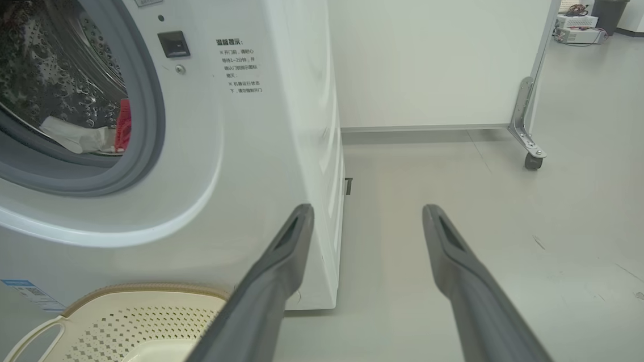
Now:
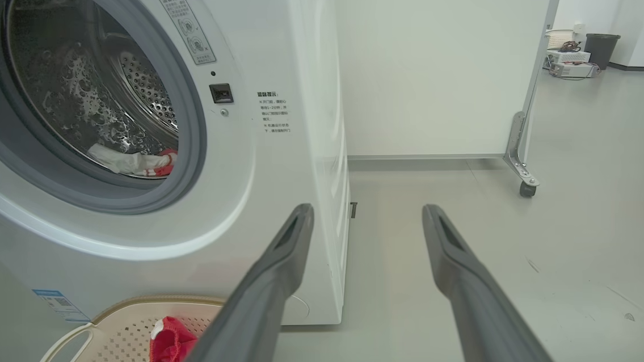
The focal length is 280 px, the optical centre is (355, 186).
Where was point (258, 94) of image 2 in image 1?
[218, 42]
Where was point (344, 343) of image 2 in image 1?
[339, 328]
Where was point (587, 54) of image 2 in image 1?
[594, 19]
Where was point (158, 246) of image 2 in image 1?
[128, 231]
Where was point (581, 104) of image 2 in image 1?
[588, 71]
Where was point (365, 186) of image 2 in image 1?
[362, 161]
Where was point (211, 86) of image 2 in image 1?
[161, 35]
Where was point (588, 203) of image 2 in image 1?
[596, 175]
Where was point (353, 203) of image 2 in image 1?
[348, 179]
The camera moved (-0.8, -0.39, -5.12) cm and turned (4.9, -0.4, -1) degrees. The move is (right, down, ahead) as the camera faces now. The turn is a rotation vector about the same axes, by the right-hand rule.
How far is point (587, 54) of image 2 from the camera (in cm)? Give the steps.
Match in image 1: (594, 19)
Lens distortion: too large to triangulate
Depth ≈ 227.7 cm
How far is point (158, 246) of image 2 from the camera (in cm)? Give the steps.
Match in image 1: (128, 231)
Lens distortion: too large to triangulate
Depth ≈ 41.5 cm
